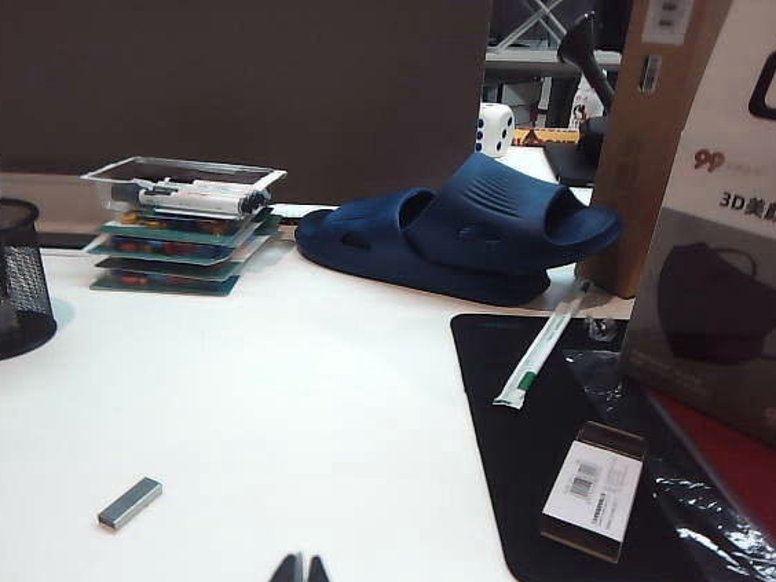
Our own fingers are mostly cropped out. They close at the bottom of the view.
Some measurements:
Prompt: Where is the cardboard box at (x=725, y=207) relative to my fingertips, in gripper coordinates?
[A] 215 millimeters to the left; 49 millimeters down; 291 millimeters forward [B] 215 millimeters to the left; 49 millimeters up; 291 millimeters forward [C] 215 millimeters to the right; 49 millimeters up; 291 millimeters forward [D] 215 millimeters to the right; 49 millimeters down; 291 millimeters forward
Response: D

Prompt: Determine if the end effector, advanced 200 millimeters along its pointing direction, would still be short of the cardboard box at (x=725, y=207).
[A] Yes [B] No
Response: A

